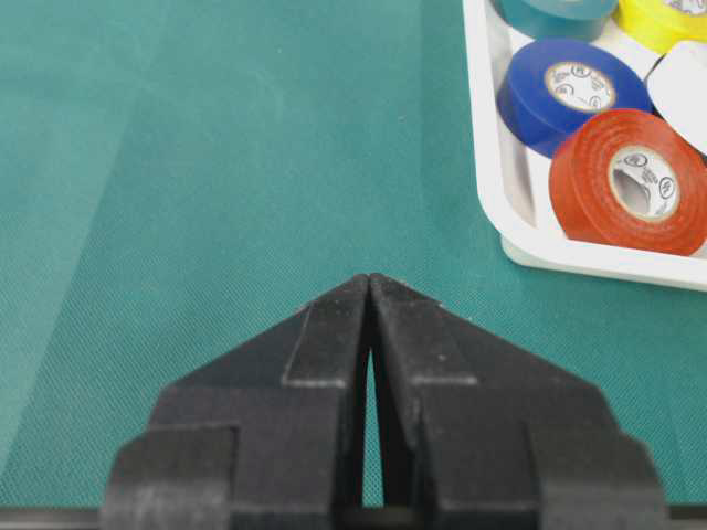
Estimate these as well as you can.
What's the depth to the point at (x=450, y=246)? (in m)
I'd say 0.304 m.
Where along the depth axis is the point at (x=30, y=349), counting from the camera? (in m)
Looks like 0.260 m.
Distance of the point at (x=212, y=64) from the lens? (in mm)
357 mm, roughly.
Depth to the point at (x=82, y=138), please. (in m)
It's roughly 0.321 m from the lens.
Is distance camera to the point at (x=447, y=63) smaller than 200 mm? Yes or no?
No.
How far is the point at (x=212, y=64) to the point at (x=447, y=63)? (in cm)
It comes to 12.1 cm.
